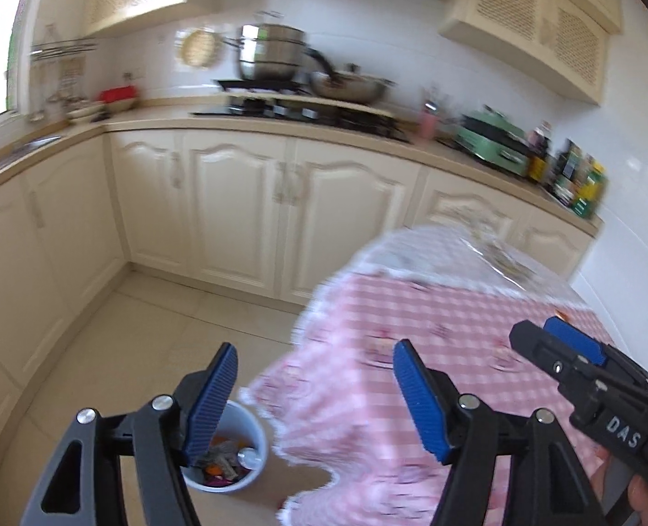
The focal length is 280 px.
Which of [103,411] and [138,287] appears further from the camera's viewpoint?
[138,287]

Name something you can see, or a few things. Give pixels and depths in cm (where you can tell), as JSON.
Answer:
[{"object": "wok", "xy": [348, 87], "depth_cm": 80.2}, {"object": "steel pot", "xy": [270, 57], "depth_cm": 82.0}, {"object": "green appliance", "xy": [493, 139], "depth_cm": 78.1}, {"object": "pale blue bin", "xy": [238, 480]}]

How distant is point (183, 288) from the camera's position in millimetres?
1218

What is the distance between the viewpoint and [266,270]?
3.513 feet

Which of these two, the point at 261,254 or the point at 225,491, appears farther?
the point at 261,254

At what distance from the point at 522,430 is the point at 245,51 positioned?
46.16 inches

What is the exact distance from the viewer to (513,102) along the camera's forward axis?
98.2 cm

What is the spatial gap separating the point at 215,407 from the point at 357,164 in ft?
2.616

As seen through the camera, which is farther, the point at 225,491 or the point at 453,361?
the point at 225,491

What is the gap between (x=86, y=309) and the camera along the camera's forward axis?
89.8 centimetres

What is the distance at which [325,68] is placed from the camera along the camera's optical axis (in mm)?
694

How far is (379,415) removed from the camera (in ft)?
0.663

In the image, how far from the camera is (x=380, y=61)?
1019 millimetres

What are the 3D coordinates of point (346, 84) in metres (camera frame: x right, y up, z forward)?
(0.079, 0.584, 0.792)

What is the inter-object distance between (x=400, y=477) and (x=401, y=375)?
13.0cm

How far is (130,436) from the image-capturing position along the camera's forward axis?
5.7 cm

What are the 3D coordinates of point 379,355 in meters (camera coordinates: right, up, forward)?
(0.053, -0.087, 0.254)

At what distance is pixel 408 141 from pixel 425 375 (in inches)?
36.12
